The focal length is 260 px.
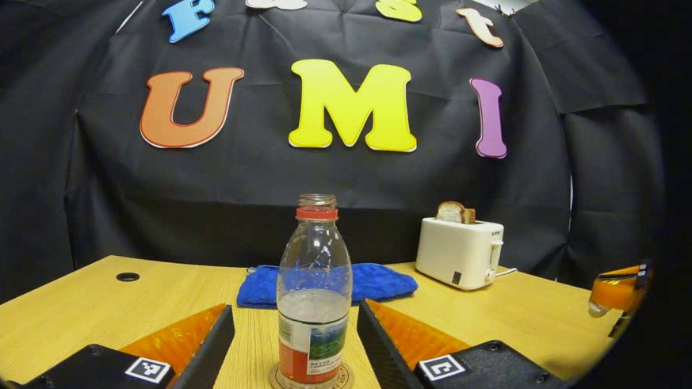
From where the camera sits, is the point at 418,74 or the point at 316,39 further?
the point at 418,74

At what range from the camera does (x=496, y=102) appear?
0.676m

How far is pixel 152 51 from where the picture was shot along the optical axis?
48.5 centimetres

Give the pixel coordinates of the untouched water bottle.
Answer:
(313,293)

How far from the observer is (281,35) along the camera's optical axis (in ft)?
1.946

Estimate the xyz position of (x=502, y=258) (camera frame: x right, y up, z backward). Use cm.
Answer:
(53.3, -23.0, -69.8)

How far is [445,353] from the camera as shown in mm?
84

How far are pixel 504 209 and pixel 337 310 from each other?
30.26 inches

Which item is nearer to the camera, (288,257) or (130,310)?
(288,257)

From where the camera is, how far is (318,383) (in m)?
0.169

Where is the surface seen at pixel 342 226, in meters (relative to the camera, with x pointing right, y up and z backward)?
(-0.007, -0.088, -0.607)

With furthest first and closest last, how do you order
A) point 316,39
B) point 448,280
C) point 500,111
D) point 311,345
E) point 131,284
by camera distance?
point 500,111 > point 316,39 > point 448,280 > point 131,284 > point 311,345

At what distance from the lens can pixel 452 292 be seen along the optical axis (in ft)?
1.540

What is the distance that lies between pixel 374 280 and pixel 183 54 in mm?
861

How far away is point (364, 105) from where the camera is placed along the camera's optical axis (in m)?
0.624

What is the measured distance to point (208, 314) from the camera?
0.112 m

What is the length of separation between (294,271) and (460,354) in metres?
0.129
